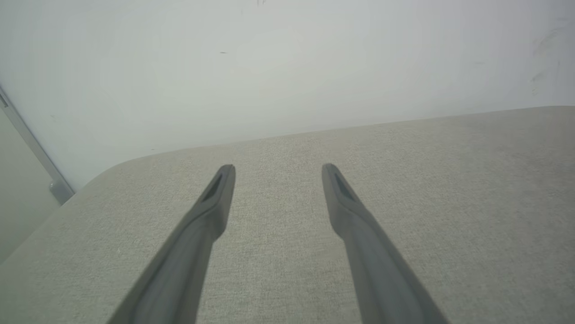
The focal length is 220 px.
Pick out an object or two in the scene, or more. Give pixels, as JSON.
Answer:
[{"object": "grey post", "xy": [37, 149]}]

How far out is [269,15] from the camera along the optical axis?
1.597 feet

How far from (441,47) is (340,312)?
0.635m

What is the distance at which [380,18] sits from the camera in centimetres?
49.6

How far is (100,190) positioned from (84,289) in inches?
8.58

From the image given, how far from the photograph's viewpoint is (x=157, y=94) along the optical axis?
22.24 inches

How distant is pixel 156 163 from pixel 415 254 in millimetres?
445

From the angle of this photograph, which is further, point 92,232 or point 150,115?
point 150,115

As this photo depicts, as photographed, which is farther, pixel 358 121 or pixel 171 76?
pixel 358 121

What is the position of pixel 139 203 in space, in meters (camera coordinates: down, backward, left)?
(0.071, -0.311, 0.213)

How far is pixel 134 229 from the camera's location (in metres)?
0.265

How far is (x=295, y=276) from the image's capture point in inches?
7.68

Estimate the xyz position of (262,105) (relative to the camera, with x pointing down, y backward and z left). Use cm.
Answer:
(-13.2, -58.8, 6.7)

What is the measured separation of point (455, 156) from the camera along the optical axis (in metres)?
0.308

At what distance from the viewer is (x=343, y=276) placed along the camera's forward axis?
190mm

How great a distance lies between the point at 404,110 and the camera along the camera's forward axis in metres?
0.610

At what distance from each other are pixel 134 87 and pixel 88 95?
0.135 meters
